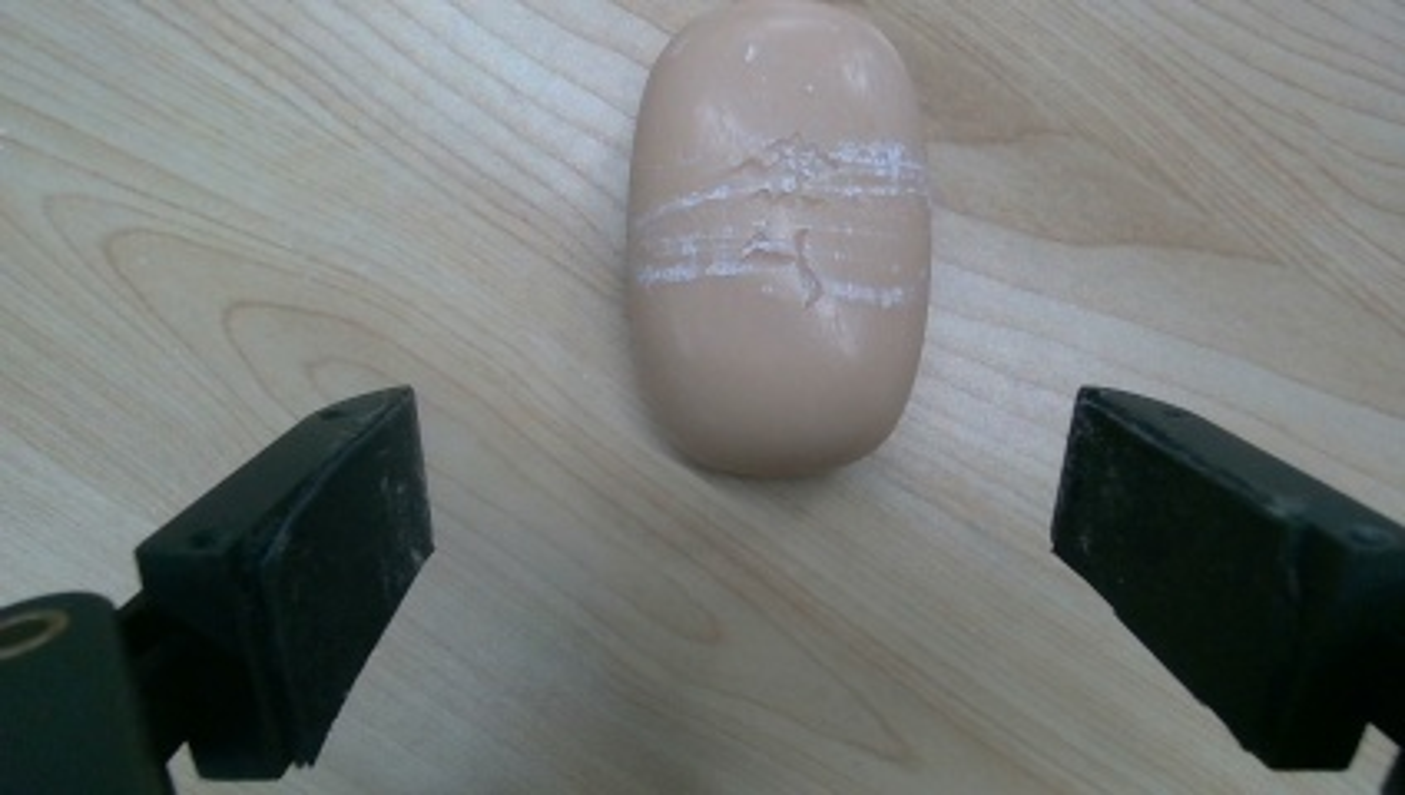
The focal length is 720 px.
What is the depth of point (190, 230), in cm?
15.3
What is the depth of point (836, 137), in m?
0.13
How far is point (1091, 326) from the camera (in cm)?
15.6
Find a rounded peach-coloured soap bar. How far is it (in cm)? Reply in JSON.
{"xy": [777, 173], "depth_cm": 12.8}
